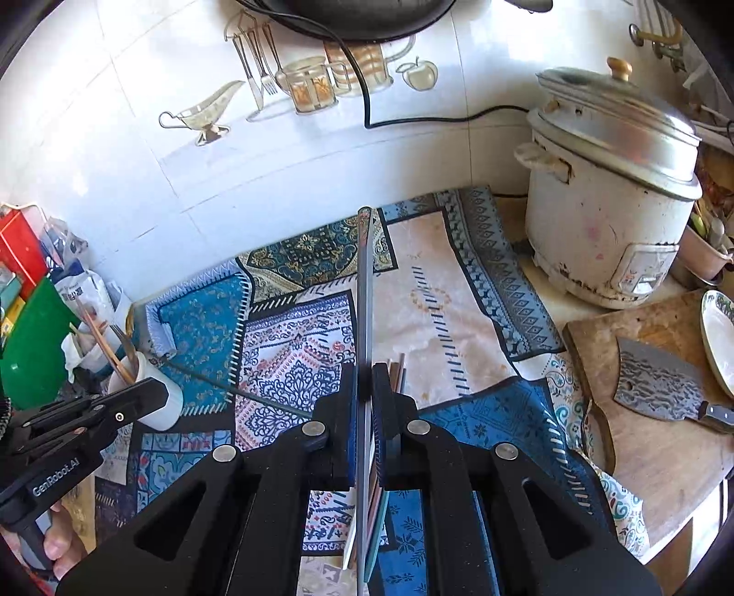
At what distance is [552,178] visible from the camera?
24.0cm

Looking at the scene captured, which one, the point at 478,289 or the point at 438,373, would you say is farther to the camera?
the point at 478,289

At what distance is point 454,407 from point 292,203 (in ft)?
1.14

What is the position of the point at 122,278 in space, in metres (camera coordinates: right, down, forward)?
(-0.490, -0.050, 0.436)

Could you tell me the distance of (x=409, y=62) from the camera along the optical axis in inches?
10.00

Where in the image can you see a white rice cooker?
(610, 201)

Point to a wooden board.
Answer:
(650, 451)

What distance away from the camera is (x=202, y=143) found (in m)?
0.30

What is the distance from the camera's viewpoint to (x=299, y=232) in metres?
0.43

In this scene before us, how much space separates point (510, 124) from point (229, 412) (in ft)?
1.86

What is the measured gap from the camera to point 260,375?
34.6 centimetres

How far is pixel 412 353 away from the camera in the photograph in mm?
321

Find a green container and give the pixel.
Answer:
(31,333)

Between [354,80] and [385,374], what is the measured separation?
1.132ft

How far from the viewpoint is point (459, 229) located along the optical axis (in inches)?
15.43

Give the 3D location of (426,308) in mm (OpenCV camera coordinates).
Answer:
(86, 7, 353)

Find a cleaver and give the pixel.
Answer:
(660, 390)

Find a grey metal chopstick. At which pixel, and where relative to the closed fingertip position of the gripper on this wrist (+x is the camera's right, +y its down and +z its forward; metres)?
(365, 294), offset (0.002, -0.040, 0.000)

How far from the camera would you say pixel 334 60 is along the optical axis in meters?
0.25

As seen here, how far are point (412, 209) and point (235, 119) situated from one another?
0.29 meters

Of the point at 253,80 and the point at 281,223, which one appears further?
the point at 281,223

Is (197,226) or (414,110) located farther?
(197,226)

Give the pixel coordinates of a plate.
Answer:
(720, 339)
